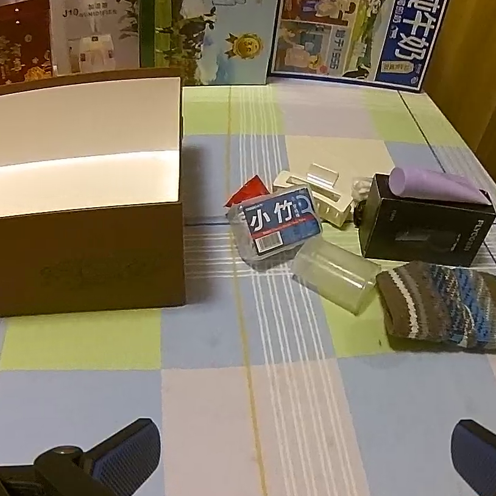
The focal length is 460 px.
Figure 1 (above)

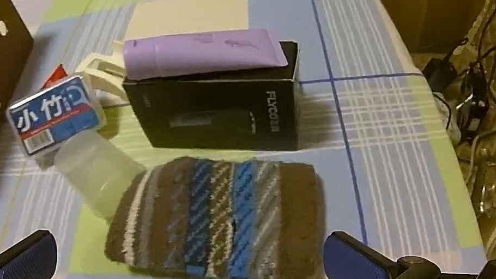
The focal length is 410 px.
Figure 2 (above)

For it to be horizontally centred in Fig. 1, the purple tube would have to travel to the left.
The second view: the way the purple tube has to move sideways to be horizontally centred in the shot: right.
